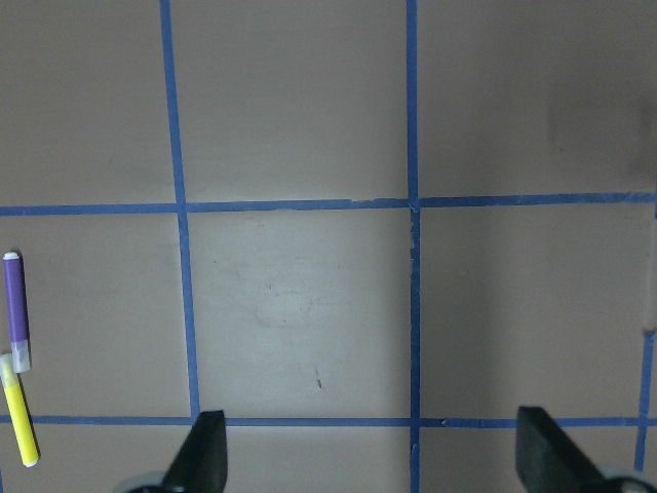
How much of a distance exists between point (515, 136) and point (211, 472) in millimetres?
438

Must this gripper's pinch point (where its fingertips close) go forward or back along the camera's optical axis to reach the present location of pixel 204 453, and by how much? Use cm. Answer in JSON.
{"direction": "back", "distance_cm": 3.8}

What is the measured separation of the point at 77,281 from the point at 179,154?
180 millimetres

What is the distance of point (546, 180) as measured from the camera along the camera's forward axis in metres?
0.475

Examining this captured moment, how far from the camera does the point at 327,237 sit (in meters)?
0.495

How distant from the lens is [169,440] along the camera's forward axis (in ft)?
1.766

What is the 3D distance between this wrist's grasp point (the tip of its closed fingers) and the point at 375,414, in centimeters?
38.4

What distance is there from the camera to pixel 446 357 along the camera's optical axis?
1.666 feet

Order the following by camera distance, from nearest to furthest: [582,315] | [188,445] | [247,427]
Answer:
1. [188,445]
2. [582,315]
3. [247,427]

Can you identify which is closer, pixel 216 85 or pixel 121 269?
pixel 216 85

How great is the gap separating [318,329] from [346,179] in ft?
0.531

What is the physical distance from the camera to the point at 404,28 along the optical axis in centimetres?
46.1

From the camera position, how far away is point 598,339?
0.496 meters

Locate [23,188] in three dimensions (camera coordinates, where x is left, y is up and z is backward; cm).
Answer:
(32.7, 6.4, -50.4)

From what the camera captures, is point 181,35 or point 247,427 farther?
point 247,427

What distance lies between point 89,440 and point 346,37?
0.522m

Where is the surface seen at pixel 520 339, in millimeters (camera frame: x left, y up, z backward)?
(-199, -96, -500)

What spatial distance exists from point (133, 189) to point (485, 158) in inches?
14.24

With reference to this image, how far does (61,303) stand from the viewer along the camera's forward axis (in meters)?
0.521

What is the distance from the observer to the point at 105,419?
539 mm

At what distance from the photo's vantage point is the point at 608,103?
46.1 centimetres

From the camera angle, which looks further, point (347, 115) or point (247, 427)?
point (247, 427)

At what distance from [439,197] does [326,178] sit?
116 mm

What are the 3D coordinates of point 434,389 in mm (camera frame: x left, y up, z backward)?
(-112, -153, -514)

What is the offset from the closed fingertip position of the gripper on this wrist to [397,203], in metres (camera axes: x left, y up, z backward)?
(-0.056, 0.103, -0.326)

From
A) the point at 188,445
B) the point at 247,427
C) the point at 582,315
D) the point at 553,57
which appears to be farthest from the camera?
the point at 247,427

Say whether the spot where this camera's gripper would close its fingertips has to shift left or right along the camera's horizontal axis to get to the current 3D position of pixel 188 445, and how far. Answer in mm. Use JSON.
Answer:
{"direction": "left", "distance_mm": 49}
